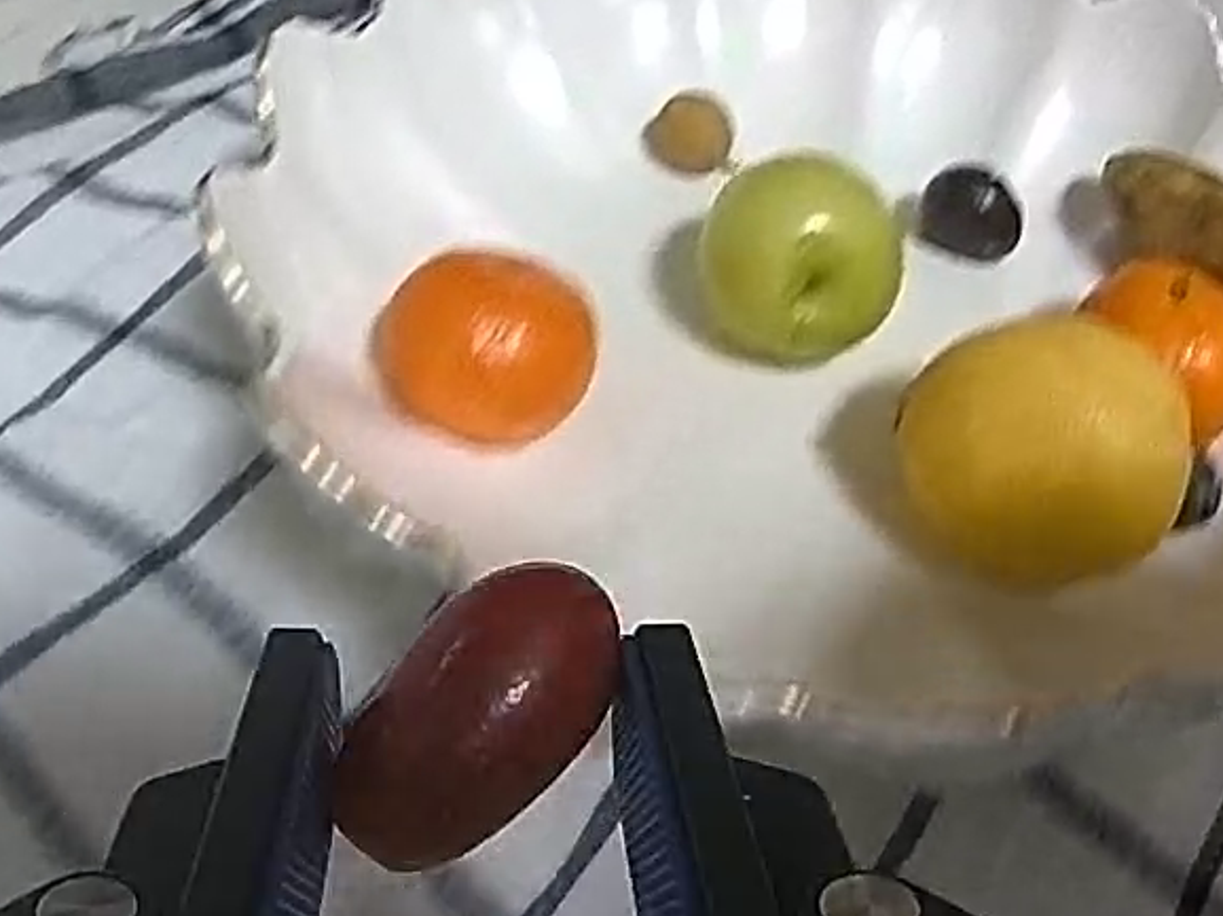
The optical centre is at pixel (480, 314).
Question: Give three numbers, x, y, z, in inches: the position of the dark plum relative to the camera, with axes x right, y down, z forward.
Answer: (5.2, -1.3, 12.9)

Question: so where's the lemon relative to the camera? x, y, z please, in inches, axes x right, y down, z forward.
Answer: (4.3, 0.9, 9.1)

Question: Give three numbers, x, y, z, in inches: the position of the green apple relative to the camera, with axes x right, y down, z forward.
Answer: (2.9, -0.7, 11.2)

